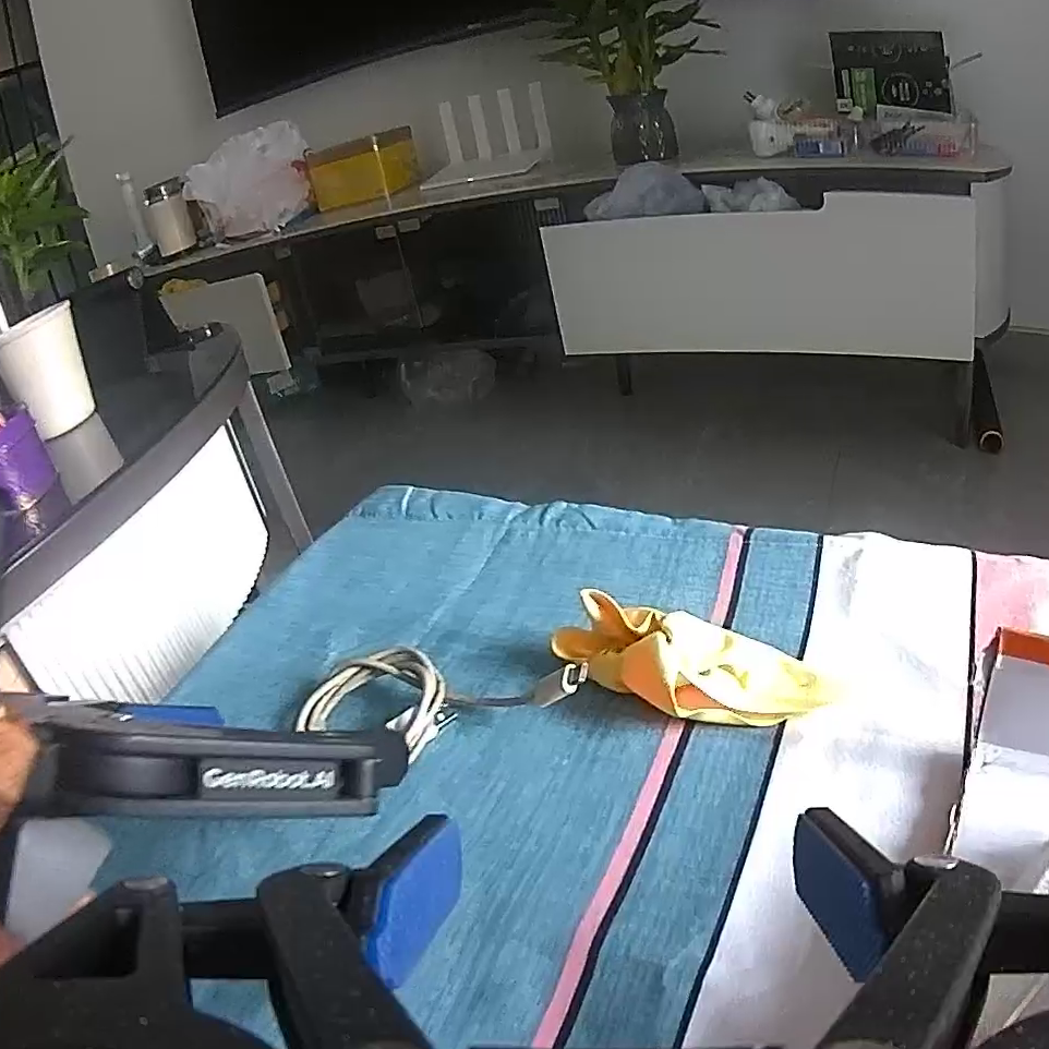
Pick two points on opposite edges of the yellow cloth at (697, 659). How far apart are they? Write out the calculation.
Real size ≈ 3.7 cm
Opposite edges: (675, 716), (712, 623)
Size in pixels = √((712 − 675)² + (716 − 623)²) = 100 px
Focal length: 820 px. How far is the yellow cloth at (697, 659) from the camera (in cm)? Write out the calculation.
Distance = focal length × real size / size in pixels = 820 × 3.7 / 100 = 30.3 cm
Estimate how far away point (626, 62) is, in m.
0.995
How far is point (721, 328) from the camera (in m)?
1.039
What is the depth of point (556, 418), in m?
1.369
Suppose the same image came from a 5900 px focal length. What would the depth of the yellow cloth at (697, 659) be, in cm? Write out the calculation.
Distance = focal length × real size / size in pixels = 5900 × 3.7 / 100 = 218.3 cm
